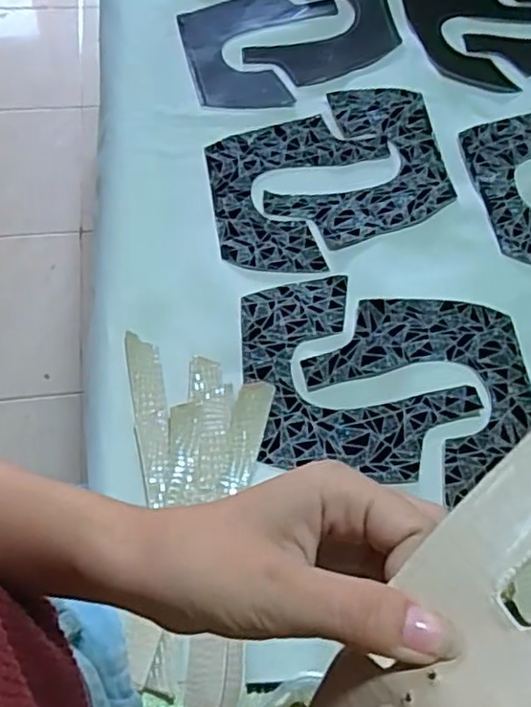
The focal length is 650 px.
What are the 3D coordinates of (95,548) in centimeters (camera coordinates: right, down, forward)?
(-6.1, 6.9, 23.6)

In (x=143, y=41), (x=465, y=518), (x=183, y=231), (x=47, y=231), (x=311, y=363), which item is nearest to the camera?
(x=465, y=518)

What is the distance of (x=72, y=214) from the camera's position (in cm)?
149.4

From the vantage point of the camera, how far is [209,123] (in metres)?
0.67

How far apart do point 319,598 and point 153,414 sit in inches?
13.81

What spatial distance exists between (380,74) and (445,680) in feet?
2.11

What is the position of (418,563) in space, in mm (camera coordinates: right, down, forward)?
(48, 65, 207)

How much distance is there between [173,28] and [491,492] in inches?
27.07

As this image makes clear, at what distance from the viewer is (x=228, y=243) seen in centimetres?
60.8

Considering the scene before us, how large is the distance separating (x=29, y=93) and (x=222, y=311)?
1.39 metres

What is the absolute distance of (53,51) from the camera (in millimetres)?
1739

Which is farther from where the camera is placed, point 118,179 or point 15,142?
point 15,142

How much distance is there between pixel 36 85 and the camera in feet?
5.51

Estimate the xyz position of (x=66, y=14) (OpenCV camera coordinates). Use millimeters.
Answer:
(-553, -945, 1764)

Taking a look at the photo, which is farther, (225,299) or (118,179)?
(118,179)

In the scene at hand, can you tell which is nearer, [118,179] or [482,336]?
[482,336]

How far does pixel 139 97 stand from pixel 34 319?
805 mm

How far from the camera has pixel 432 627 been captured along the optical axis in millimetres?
192

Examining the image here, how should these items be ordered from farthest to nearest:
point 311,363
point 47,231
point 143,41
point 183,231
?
point 47,231 > point 143,41 > point 183,231 > point 311,363

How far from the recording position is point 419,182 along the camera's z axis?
0.63 metres

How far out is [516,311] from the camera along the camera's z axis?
0.57 m

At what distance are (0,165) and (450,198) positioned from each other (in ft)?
4.21

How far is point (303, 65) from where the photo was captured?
2.333ft
